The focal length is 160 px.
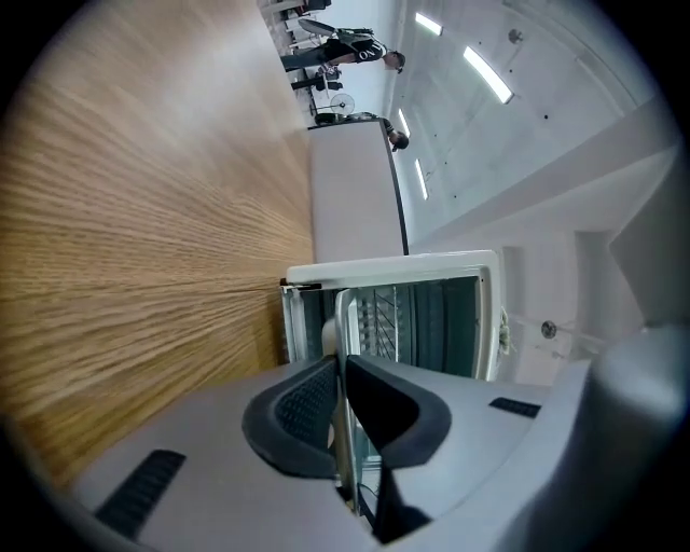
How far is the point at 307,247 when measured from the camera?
1.133 feet

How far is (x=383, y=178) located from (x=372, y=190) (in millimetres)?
50

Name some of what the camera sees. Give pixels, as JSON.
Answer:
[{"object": "wire rack", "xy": [380, 322]}]

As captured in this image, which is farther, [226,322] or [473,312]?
[473,312]

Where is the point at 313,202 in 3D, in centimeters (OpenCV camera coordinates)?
(-7.2, -20.4, 41.5)

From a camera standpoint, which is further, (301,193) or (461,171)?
(461,171)

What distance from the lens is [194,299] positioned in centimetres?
7.9

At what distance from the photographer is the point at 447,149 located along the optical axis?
3.020m

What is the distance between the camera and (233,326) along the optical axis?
0.110m

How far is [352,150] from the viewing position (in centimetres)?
40.8

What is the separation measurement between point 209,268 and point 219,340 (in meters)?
0.050

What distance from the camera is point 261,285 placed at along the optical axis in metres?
0.157

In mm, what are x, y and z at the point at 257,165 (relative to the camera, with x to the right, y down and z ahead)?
(-94, -127, 152)

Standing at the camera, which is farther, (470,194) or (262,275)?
(470,194)

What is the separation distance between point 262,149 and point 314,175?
28.8cm

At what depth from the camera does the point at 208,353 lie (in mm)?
82

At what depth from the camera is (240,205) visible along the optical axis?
12.9 cm

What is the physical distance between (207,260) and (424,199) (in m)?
5.323
